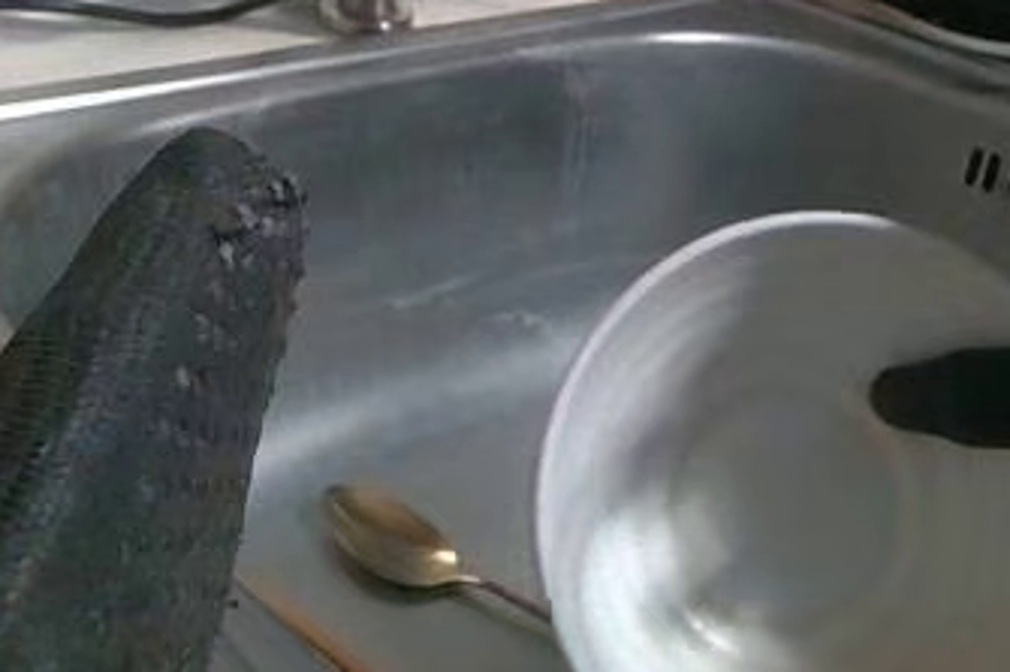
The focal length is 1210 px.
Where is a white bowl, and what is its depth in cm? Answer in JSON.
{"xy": [830, 616], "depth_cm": 33.8}
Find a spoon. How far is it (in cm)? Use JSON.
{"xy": [381, 534], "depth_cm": 48.6}
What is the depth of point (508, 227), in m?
0.597
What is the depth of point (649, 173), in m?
0.636
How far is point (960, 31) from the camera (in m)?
0.675
